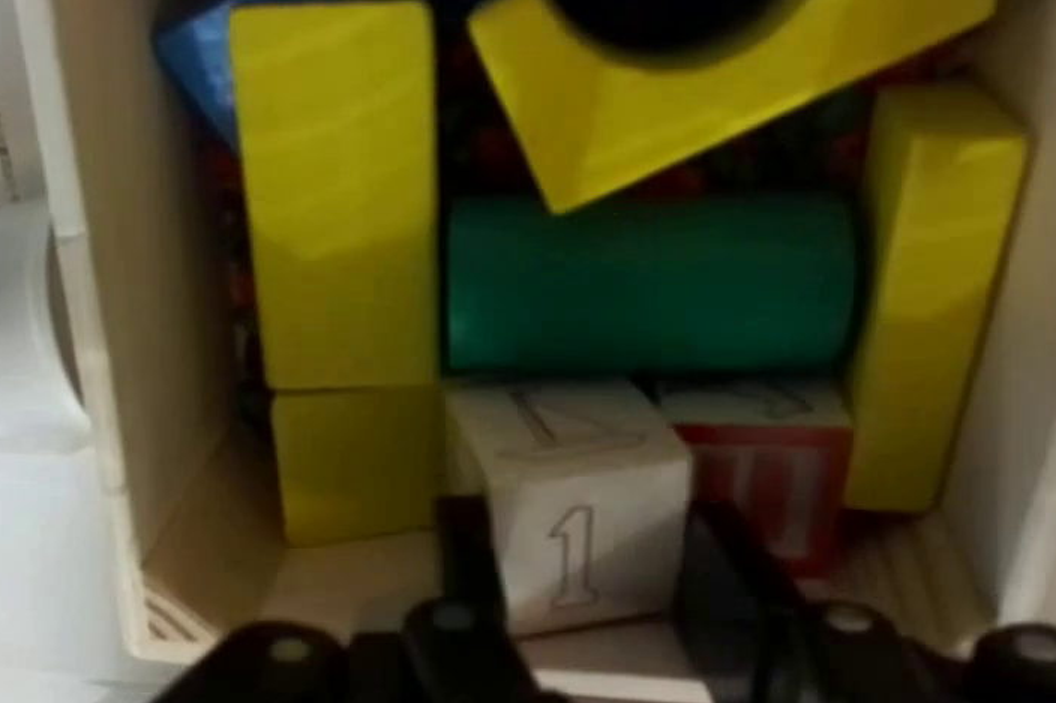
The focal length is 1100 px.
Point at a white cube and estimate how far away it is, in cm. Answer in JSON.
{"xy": [591, 525], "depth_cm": 16.3}
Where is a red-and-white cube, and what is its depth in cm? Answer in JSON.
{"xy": [779, 481], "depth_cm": 16.9}
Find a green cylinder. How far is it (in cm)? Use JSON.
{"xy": [651, 285], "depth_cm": 16.7}
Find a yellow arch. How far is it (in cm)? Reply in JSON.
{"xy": [749, 81], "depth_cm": 15.0}
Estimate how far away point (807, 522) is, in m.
0.172
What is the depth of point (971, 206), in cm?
15.1
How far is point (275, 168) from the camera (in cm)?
16.9
